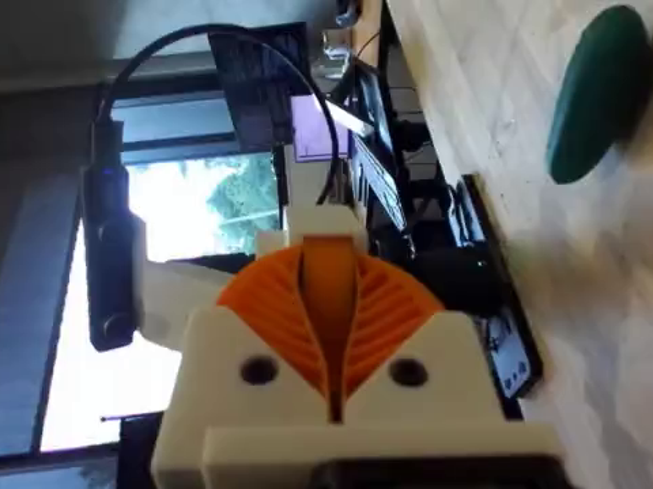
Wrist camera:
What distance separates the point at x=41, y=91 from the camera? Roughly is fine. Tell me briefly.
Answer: Relative to the camera, the point at x=41, y=91 sits at a depth of 348cm.
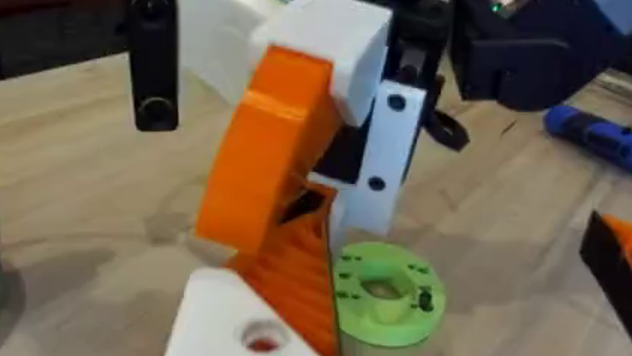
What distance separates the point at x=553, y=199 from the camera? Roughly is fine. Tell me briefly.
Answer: Relative to the camera, the point at x=553, y=199 sits at a depth of 53cm.
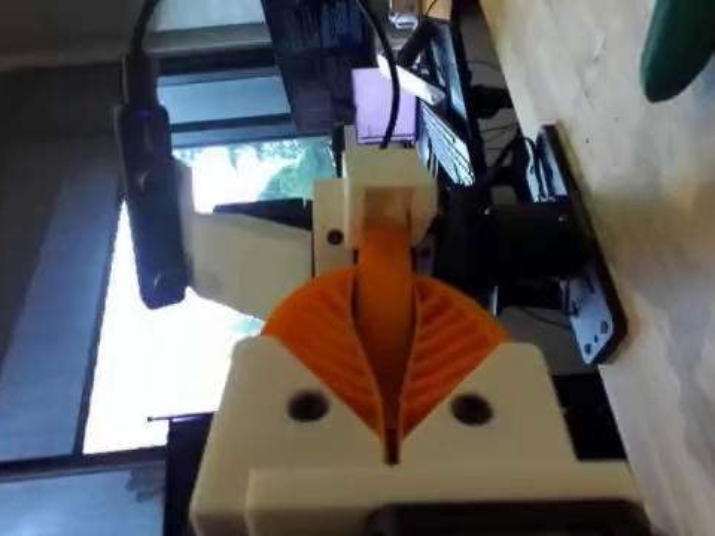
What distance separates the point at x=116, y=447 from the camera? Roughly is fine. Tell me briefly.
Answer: Relative to the camera, the point at x=116, y=447 sits at a depth of 246cm.
